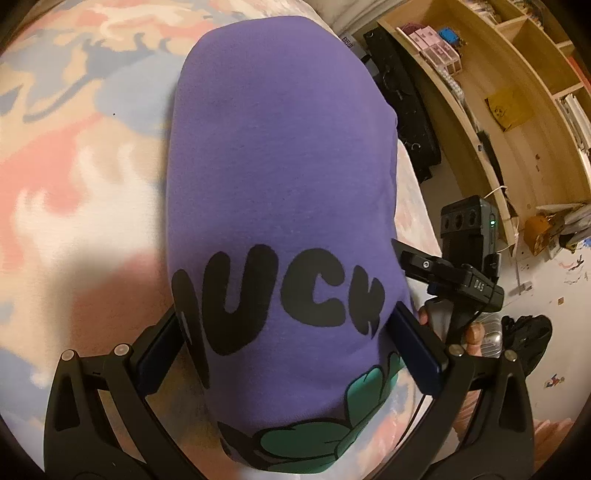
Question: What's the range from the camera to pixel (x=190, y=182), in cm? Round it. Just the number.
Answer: 9

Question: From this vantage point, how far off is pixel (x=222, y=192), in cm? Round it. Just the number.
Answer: 9

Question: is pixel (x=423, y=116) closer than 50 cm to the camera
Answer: nope

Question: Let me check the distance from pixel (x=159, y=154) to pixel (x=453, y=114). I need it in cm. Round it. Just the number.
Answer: 125

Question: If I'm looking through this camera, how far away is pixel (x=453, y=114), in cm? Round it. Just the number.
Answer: 80

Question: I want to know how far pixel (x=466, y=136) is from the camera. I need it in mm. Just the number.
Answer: 783

